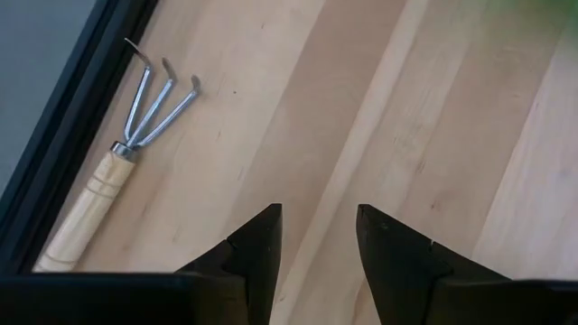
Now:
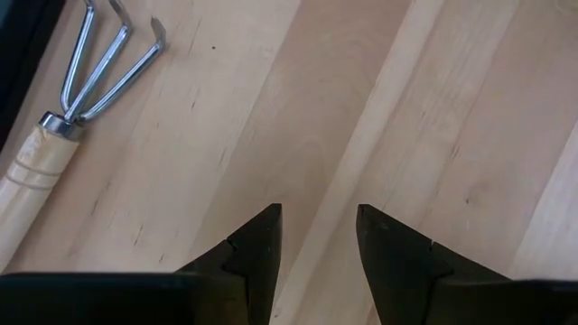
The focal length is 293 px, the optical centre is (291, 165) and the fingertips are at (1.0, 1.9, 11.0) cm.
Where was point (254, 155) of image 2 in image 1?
[264, 172]
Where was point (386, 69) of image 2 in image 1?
[364, 106]
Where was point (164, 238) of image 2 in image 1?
[195, 236]
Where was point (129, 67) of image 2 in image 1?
[173, 108]
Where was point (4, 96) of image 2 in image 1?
[86, 130]
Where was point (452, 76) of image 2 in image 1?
[415, 111]
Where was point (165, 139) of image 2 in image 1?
[198, 160]
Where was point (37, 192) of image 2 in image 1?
[105, 200]
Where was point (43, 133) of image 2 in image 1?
[113, 156]
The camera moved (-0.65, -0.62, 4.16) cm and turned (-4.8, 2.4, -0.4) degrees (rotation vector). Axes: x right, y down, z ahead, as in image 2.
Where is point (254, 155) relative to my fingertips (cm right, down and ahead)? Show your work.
In image 1: (264, 172)
Lens distortion: small
Corrected for the turn = (264, 172) rotated by (4.8, -2.4, 0.4) degrees = (252, 147)
Disparity in y = 147 - 155 = -8 px, too small to triangulate
Estimated depth ~ 13.6 cm
Right of the camera = (x - centre x) * depth / focal length = (254 - 291) * 13.6 / 293 = -1.7 cm
Down from the camera = (y - centre y) * depth / focal length = (155 - 165) * 13.6 / 293 = -0.5 cm
From the fingertips = (right, down, depth) - fingertips = (-1.7, -0.5, 13.6) - (1.0, 1.9, 11.0) = (-2.7, -2.4, 2.6) cm
Between the fingers? no
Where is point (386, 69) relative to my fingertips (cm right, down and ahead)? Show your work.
In image 1: (364, 106)
Lens distortion: small
Corrected for the turn = (364, 106) rotated by (4.8, -2.4, 0.4) degrees = (353, 81)
Disparity in x = 353 - 386 = -33 px
Pixels from centre = 353 - 291 = 62 px
Depth = (focal length * move right - pixels from centre * move ahead) / disparity = (293 * (-0.65) - 62 * 4.16) / (-33) = (-190.45 - 257.92) / (-33) = -448.37 / (-33) = 13.6 cm
Right of the camera = (x - centre x) * depth / focal length = (386 - 291) * 13.6 / 293 = 4.4 cm
Down from the camera = (y - centre y) * depth / focal length = (69 - 165) * 13.6 / 293 = -4.5 cm
From the fingertips = (right, down, depth) - fingertips = (4.4, -4.5, 13.6) - (1.0, 1.9, 11.0) = (3.4, -6.4, 2.6) cm
Between the fingers? no
